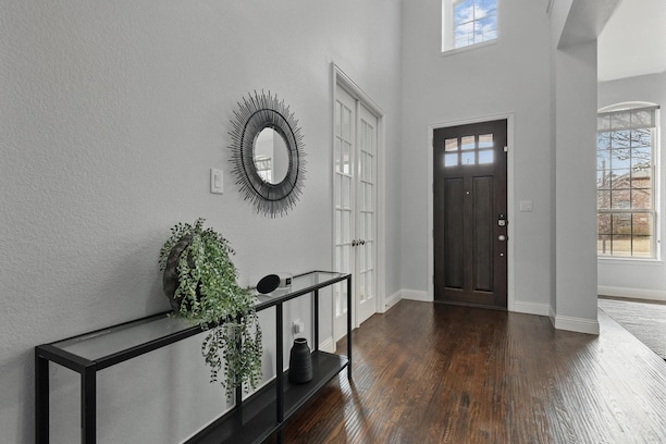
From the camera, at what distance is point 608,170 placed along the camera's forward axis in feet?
16.2

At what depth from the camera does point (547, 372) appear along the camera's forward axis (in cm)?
230

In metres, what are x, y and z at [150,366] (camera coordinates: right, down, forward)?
(-0.71, 0.56, 1.29)

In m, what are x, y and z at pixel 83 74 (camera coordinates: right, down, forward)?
(-0.81, -0.48, 1.07)

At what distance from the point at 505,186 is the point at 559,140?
2.64 ft

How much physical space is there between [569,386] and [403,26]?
4.38 metres

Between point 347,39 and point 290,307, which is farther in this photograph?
point 347,39

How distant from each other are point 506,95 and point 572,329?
2.61 m

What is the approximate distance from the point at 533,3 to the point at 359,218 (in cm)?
319

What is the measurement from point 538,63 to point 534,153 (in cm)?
102

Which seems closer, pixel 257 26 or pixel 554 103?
pixel 257 26

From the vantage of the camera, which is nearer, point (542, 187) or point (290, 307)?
point (290, 307)

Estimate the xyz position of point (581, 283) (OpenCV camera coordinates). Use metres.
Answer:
(2.33, 0.57, 3.11)

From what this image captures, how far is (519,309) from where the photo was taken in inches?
149

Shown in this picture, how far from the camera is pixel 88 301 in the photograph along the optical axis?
109cm

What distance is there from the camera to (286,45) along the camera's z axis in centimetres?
206

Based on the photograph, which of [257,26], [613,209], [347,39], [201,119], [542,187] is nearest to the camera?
[201,119]

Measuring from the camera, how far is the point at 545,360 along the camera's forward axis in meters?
2.50

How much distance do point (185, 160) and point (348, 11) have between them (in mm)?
2322

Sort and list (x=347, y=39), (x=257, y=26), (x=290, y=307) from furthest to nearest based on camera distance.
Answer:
1. (x=347, y=39)
2. (x=290, y=307)
3. (x=257, y=26)

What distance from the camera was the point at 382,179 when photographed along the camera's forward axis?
3768 millimetres

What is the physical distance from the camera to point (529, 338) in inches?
116

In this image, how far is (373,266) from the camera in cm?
366
